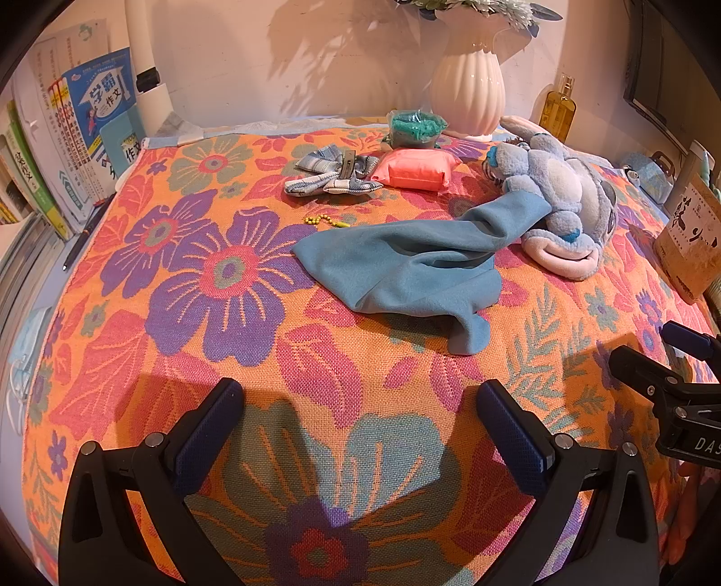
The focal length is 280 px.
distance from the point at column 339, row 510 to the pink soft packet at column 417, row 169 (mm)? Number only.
201
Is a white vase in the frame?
Yes
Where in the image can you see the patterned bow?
column 329, row 174
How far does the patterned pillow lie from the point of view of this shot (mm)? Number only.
Not found
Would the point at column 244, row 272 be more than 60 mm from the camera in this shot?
Yes
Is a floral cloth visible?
Yes
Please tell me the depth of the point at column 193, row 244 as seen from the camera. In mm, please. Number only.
161
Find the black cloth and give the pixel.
Not visible
